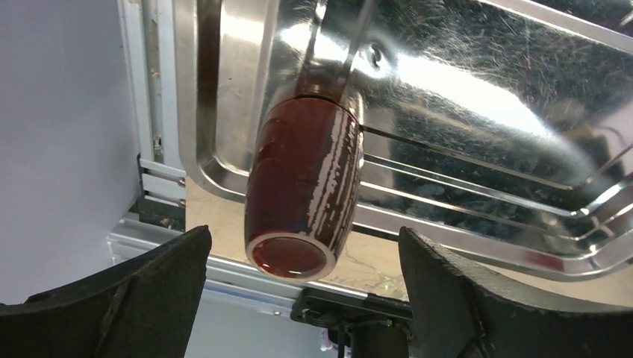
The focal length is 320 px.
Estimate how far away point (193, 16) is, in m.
0.149
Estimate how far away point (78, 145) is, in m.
0.211
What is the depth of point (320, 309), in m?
0.354
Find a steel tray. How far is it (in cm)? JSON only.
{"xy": [487, 89], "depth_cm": 17.2}
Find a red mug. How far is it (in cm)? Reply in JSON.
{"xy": [304, 179], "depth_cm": 14.6}
